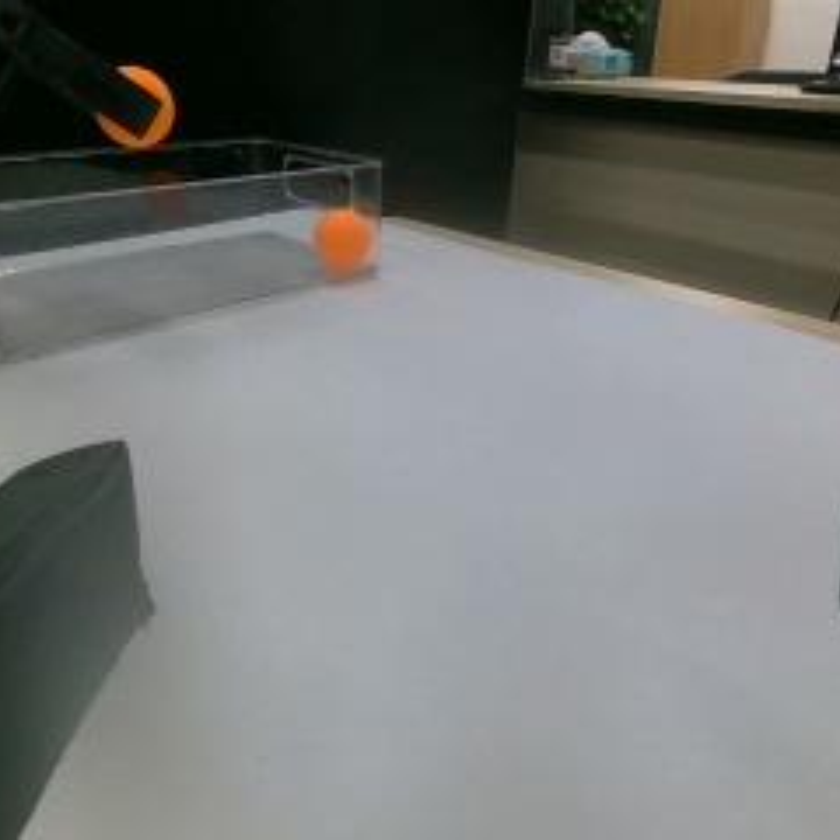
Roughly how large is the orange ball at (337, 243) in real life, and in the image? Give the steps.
Real span ≈ 4.0 cm
Edge pixels: (322, 259), (364, 217)
Span in the image = √((364 − 322)² + (259 − 217)²) = 59 px
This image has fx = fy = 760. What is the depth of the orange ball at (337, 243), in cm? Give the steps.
Depth = focal length × real span / span in the image = 760 × 4.0 / 59 = 51.5 cm
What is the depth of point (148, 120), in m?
0.393
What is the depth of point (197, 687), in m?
0.194
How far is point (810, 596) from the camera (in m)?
0.229
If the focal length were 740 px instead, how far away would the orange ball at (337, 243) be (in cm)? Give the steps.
Depth = focal length × real span / span in the image = 740 × 4.0 / 59 = 50.2 cm
